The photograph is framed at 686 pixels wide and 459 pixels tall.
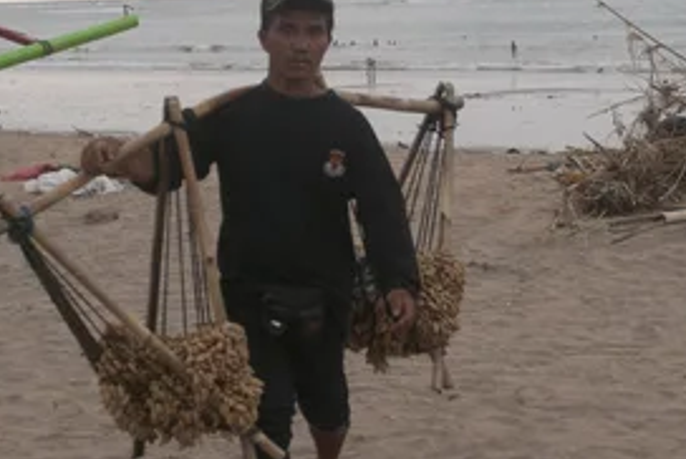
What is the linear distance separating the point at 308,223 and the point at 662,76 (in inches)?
334

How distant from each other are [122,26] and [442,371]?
379 cm

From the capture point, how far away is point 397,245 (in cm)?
373

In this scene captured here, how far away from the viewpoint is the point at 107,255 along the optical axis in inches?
376

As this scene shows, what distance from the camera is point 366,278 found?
3.85 metres

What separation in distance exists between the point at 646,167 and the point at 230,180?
272 inches

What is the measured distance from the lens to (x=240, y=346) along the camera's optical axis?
138 inches

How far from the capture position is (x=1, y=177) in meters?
13.6

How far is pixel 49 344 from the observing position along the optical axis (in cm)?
706

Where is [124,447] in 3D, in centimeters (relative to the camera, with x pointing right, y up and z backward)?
(-89, -90, -527)

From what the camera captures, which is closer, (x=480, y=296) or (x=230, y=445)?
(x=230, y=445)

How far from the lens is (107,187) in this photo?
12163 mm

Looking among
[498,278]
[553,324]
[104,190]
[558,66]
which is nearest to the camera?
[553,324]

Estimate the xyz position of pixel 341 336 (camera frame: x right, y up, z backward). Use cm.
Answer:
(0, -33, -384)

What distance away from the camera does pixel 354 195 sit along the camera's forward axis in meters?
3.69

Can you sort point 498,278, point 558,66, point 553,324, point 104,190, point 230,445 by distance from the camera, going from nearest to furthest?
point 230,445 → point 553,324 → point 498,278 → point 104,190 → point 558,66

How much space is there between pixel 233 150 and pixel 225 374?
25.7 inches

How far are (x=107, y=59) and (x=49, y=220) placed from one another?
116 ft

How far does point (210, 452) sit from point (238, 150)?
74.9 inches

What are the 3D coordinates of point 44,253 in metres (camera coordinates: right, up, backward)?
(-0.84, -0.07, -3.58)

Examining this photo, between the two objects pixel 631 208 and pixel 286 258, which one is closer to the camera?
pixel 286 258

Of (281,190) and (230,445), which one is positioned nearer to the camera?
(281,190)

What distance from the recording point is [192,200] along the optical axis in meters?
3.57
